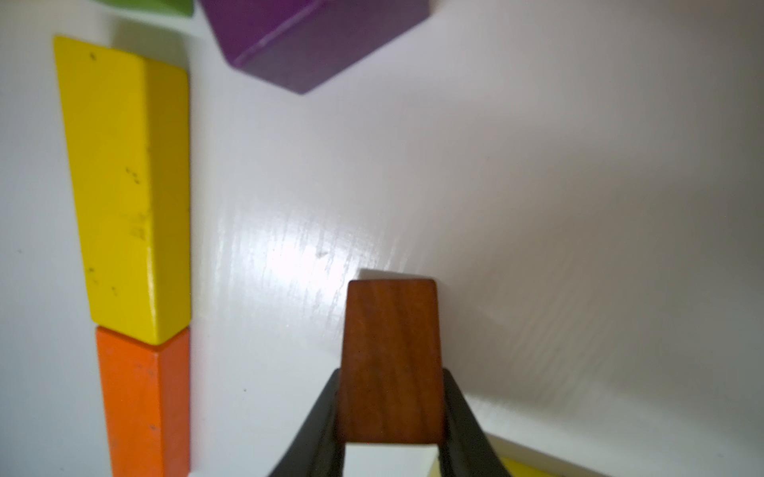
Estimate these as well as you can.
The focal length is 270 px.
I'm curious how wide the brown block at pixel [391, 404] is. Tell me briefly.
roughly 0.029m
